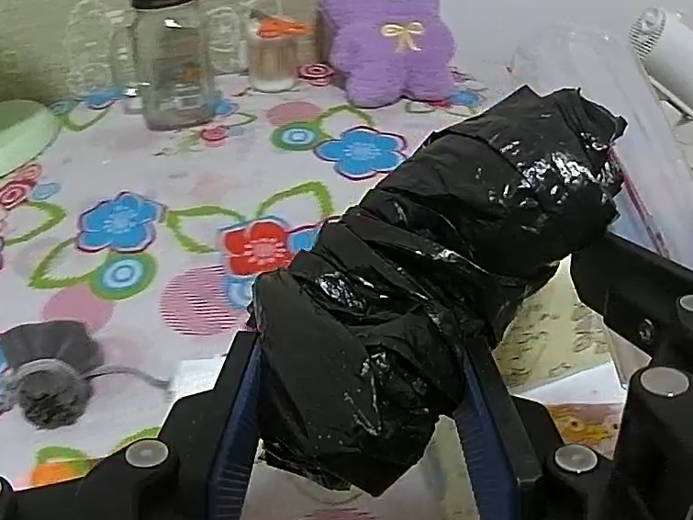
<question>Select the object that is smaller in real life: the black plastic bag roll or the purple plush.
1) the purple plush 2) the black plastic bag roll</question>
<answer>2)</answer>
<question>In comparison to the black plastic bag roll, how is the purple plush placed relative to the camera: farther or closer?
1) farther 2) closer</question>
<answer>1)</answer>
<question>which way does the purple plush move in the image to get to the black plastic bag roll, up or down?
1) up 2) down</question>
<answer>2)</answer>
